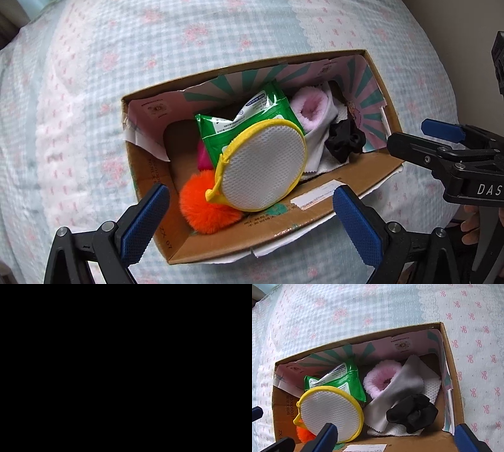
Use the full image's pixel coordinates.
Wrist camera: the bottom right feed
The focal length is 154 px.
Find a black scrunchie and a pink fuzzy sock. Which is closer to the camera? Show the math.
Black scrunchie: pixel (413, 413), depth ≈ 20.8 cm
Pink fuzzy sock: pixel (380, 378), depth ≈ 23.6 cm
Compare the depths: 20.8 < 23.6
Closer to the camera: black scrunchie
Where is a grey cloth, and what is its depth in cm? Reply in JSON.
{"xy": [404, 383], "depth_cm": 22.4}
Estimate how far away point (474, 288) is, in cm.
26.1
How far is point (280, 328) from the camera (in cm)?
40.9
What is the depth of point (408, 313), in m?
0.292
